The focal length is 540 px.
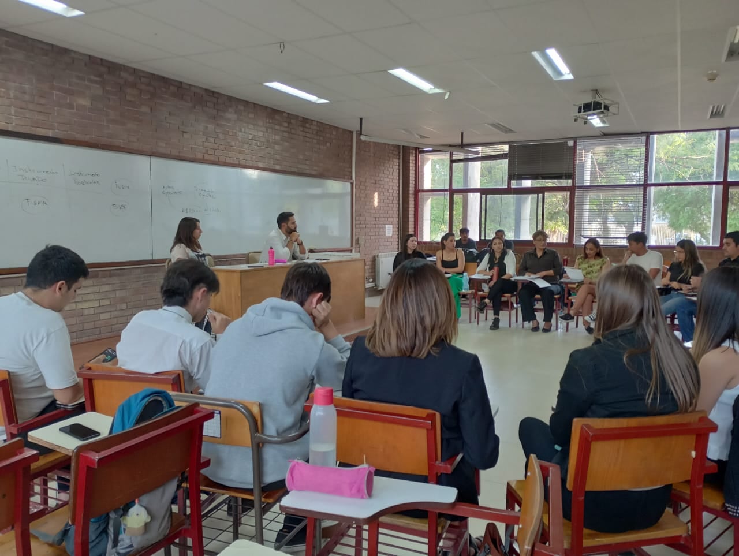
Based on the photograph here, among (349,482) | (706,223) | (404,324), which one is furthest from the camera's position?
(706,223)

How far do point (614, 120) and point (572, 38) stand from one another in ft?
12.5

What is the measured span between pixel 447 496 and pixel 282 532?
116 cm

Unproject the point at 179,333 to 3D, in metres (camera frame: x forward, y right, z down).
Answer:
(2.15, -0.76, 0.22)

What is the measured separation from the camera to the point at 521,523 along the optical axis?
1.12 m

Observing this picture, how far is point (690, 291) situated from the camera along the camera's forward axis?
18.6 ft

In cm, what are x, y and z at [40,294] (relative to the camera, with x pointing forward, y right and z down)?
(217, -133, 7)

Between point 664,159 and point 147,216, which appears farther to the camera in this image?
point 664,159

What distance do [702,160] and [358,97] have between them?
579 centimetres

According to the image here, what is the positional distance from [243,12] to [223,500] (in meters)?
3.62

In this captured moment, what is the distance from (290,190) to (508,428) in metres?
5.48

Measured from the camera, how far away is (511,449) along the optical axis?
10.7 ft

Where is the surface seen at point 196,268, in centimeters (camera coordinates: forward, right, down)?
(242, -78, -4)

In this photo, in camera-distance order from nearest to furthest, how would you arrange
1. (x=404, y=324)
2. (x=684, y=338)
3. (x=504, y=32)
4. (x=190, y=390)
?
1. (x=404, y=324)
2. (x=190, y=390)
3. (x=504, y=32)
4. (x=684, y=338)

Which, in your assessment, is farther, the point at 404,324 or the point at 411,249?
the point at 411,249

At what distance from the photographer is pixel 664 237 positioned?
903 centimetres

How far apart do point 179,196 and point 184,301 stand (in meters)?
4.36

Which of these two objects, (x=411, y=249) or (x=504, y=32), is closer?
(x=504, y=32)

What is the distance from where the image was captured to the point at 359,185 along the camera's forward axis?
9.78 m

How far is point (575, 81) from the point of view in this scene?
606cm

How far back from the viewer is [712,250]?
28.5ft

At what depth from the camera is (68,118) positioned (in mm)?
5145

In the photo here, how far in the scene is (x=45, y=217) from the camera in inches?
198
